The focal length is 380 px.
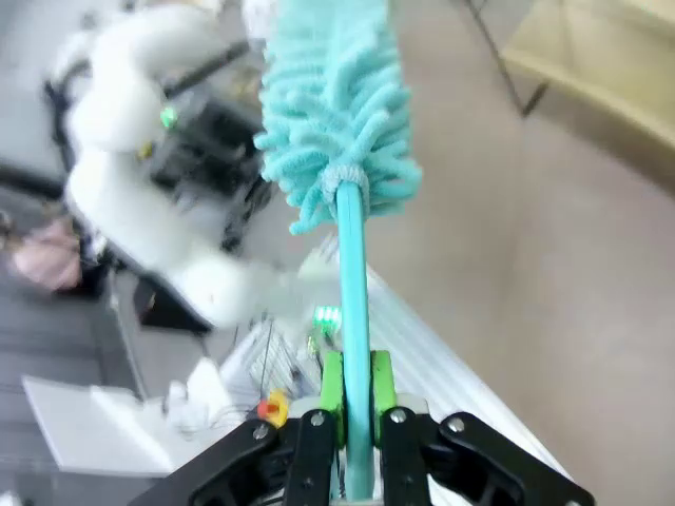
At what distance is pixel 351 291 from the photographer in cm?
13.7

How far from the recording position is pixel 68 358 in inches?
101.31

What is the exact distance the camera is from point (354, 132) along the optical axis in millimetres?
150

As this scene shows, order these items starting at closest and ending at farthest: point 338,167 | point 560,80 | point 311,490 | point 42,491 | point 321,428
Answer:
point 311,490, point 321,428, point 338,167, point 560,80, point 42,491

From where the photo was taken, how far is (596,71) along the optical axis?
462 mm

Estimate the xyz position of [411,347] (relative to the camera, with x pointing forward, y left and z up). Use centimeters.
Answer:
(68.2, -15.7, -15.3)

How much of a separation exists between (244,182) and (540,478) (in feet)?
8.03

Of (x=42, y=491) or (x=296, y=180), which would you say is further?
(x=42, y=491)

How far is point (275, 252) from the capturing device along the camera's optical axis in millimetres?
2198

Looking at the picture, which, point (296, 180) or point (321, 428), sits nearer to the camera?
point (321, 428)

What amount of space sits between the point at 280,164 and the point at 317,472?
115mm

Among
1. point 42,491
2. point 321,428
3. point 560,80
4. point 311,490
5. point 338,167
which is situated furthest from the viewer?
point 42,491

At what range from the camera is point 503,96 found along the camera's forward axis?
1.01 metres

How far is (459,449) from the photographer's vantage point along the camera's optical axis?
0.294 ft

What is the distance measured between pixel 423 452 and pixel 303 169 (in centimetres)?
11.4

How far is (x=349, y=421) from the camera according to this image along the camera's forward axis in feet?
0.40

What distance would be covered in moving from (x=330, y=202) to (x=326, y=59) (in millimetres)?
70

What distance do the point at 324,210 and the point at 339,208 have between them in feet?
0.07

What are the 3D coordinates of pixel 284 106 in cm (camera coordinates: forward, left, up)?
(15.6, 1.8, 6.7)

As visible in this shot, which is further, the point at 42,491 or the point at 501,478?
the point at 42,491

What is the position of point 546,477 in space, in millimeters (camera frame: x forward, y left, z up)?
(71, -53, -51)

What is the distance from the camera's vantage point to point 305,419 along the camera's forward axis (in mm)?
103

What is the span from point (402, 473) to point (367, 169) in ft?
0.37
